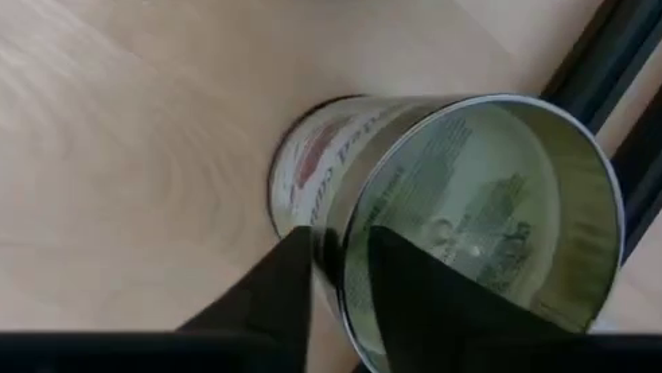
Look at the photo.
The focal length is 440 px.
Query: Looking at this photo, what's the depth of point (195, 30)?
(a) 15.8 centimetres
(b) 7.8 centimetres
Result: a
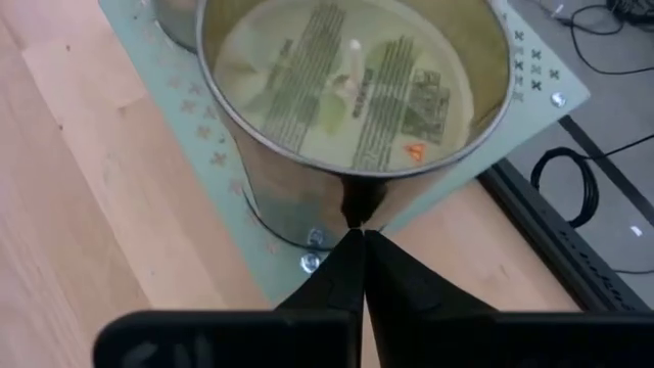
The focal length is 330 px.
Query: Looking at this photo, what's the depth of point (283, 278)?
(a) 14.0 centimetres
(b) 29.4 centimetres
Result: a
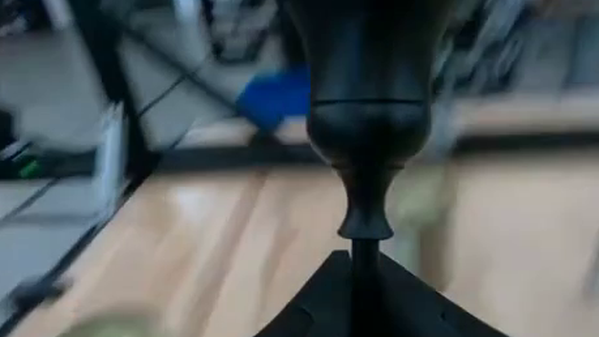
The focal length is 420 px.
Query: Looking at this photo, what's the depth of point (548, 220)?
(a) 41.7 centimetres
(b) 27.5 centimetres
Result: a
